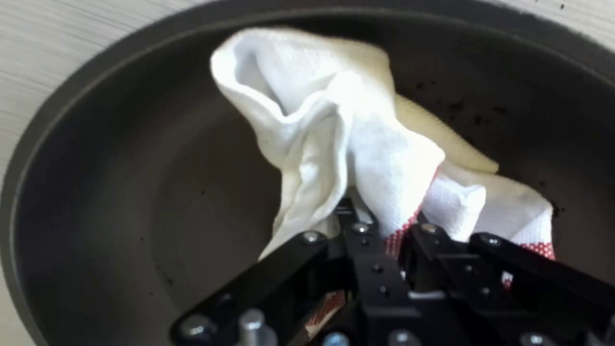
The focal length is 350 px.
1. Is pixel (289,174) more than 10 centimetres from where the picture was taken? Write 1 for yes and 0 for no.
1
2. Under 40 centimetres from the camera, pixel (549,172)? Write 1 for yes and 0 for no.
1
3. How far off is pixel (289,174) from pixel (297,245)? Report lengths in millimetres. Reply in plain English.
A string stretched from pixel (297,245) to pixel (289,174) would measure 46 millimetres.
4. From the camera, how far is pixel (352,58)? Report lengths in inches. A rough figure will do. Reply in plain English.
Seen from the camera, pixel (352,58) lies at a depth of 6 inches.
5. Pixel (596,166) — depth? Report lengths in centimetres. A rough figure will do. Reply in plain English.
The depth of pixel (596,166) is 16 centimetres.
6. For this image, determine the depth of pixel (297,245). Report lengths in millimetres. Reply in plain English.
The distance from the camera to pixel (297,245) is 116 millimetres.
